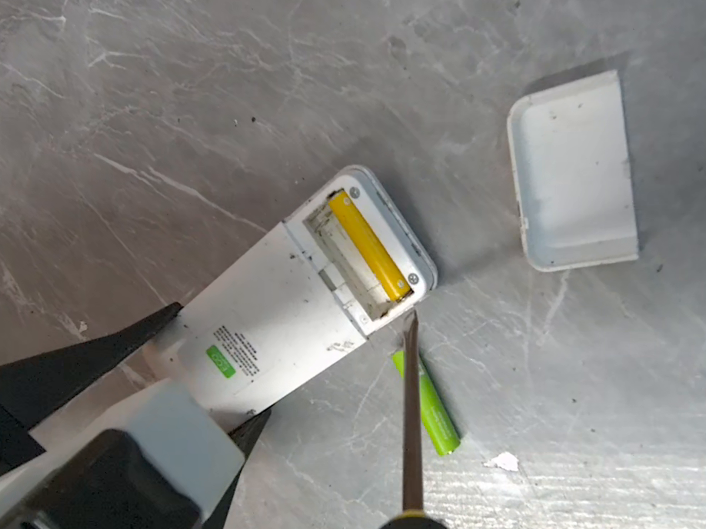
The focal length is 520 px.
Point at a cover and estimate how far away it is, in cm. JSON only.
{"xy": [573, 172], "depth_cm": 17.8}
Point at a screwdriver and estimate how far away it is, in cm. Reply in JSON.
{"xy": [411, 416], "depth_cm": 14.1}
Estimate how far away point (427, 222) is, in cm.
20.4
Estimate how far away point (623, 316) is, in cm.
17.9
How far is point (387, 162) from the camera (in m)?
0.207
